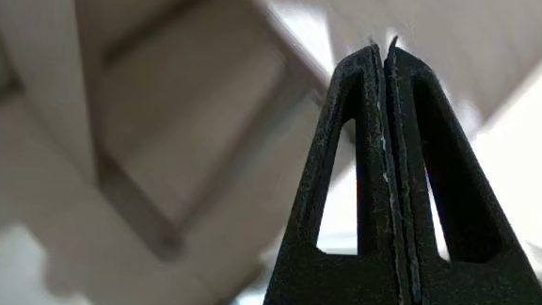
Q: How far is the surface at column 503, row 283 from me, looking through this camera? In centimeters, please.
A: 7.8 centimeters
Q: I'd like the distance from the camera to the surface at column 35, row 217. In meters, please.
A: 0.920 meters
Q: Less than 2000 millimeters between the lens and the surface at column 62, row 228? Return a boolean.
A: True
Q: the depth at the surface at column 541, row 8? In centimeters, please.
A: 26.7 centimeters
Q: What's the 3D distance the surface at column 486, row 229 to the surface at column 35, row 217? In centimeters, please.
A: 91.3 centimeters
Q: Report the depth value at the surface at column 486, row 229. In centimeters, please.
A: 8.7 centimeters
